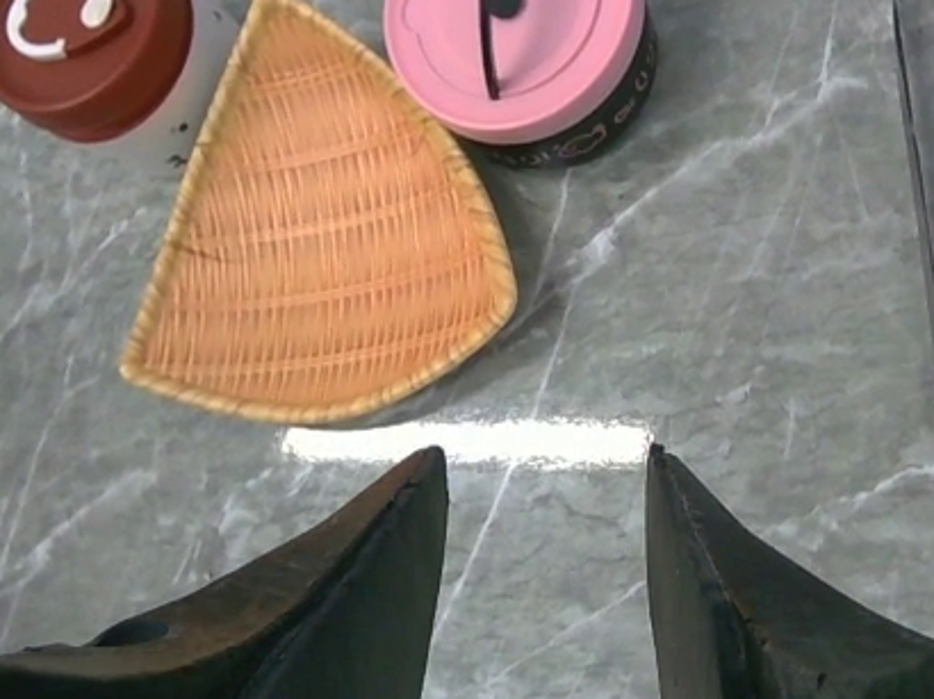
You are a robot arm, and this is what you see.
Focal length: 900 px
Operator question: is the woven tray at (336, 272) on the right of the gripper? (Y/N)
N.

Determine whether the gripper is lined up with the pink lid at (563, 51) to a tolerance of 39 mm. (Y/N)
N.

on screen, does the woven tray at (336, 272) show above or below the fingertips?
Above.

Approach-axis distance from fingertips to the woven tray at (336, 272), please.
About 273 mm.

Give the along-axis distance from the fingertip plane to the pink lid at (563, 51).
About 282 mm.

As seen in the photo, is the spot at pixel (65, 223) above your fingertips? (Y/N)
Y.

